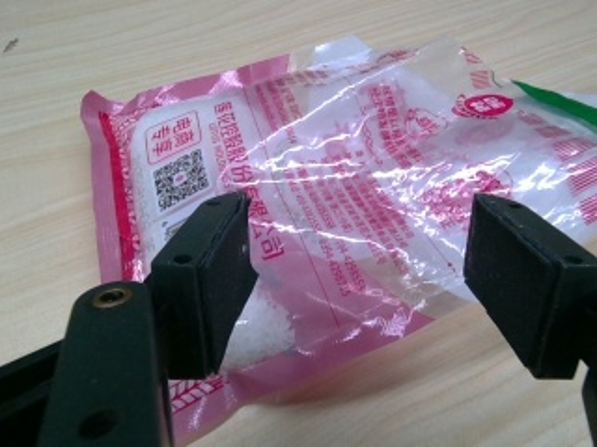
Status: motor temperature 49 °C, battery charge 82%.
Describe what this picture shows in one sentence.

Two black gripper jaws reach over shiny, pink-printed plastic packaging with white contents, lying on a light wood-grain surface.

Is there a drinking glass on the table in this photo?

No, there is no drinking glass on the table.

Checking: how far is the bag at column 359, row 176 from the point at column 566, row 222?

7.5 cm.

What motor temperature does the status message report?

The reported motor temperature is 49 °C.

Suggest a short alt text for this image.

Black gripper above pink-printed plastic packaging

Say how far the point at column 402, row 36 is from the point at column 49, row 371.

26.4 cm.

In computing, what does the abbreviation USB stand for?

USB stands for Universal Serial Bus.

